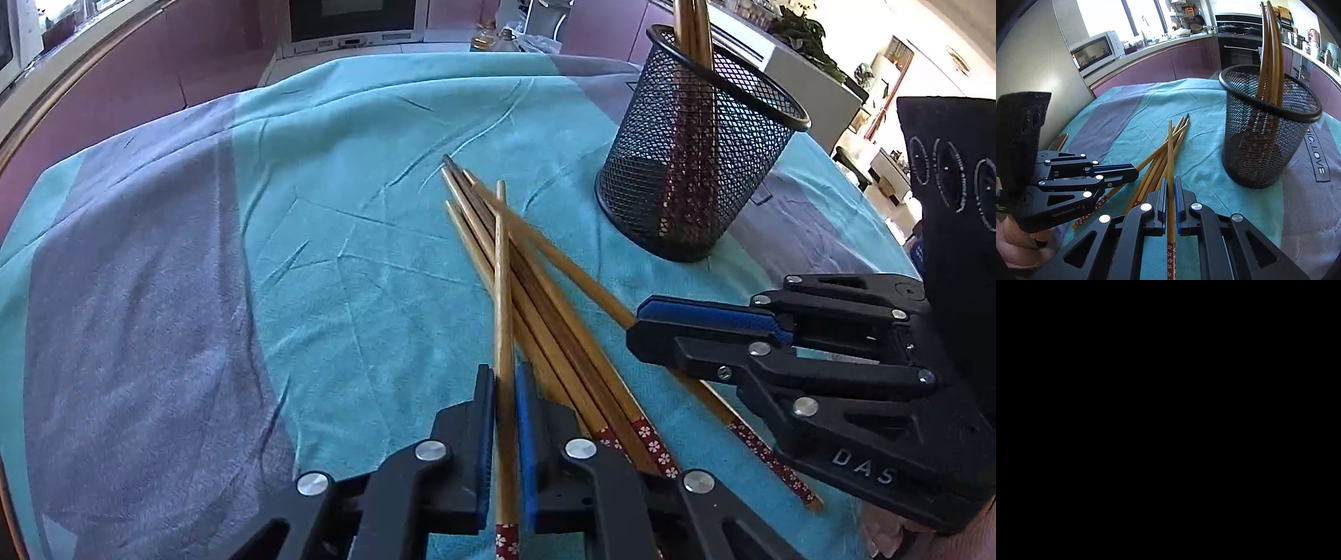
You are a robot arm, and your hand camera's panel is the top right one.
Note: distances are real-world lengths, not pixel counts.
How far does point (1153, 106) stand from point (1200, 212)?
0.21m

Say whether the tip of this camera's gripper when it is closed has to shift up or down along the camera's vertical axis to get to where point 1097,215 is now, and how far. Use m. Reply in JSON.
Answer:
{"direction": "down", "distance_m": 0.042}

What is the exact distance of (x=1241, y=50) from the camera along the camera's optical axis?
1344mm

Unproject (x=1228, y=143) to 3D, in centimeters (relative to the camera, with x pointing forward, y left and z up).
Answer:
(11.6, -5.5, 0.5)

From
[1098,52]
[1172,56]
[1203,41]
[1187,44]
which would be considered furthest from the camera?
[1203,41]

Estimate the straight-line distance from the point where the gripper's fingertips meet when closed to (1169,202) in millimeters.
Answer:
26

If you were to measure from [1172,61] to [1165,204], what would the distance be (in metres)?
1.14

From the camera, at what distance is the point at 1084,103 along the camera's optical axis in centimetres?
42.5

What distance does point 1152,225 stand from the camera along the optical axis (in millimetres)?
67

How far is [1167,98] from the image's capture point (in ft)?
0.80

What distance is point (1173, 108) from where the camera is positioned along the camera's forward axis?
222 millimetres

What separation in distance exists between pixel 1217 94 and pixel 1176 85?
0.10 metres

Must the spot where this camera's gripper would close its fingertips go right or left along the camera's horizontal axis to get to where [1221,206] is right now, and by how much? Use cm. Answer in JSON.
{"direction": "right", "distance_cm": 4.7}

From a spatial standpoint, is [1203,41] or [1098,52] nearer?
[1098,52]

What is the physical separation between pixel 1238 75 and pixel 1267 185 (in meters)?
0.11

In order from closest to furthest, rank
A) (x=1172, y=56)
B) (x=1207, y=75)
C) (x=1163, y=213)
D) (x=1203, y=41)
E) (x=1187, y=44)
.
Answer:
(x=1163, y=213) < (x=1172, y=56) < (x=1187, y=44) < (x=1203, y=41) < (x=1207, y=75)

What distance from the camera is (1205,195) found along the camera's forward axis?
4.61 inches

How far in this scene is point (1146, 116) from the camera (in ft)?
0.74

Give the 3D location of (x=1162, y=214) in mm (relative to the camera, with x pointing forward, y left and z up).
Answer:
(76, 4, -42)

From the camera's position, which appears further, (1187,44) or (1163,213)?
(1187,44)

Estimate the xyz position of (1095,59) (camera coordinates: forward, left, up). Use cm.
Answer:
(58.3, 45.5, 55.2)

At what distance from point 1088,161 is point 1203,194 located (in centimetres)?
12.9

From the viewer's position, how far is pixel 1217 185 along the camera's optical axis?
0.395ft

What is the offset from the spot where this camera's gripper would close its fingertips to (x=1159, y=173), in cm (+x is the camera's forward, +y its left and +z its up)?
(1.2, 1.2, 1.1)

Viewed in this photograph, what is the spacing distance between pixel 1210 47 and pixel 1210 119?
2.06 metres

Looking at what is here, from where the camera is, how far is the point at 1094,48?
0.54m

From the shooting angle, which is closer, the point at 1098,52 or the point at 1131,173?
the point at 1131,173
